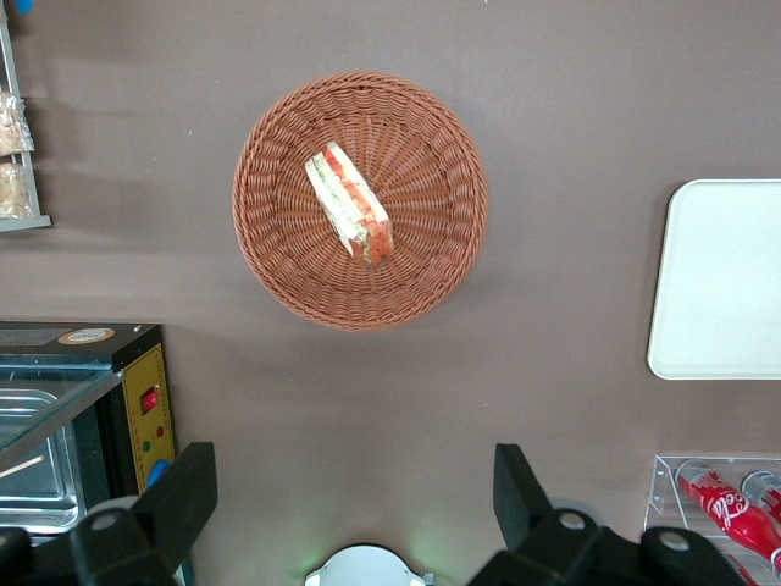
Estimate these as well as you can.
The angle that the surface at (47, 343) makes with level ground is 90 degrees.
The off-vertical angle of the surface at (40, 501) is 87 degrees.
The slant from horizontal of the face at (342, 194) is 47 degrees.
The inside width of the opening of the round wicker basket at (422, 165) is 0.273 meters.
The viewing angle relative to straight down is 14 degrees.
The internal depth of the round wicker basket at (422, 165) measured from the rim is 0.047 meters.
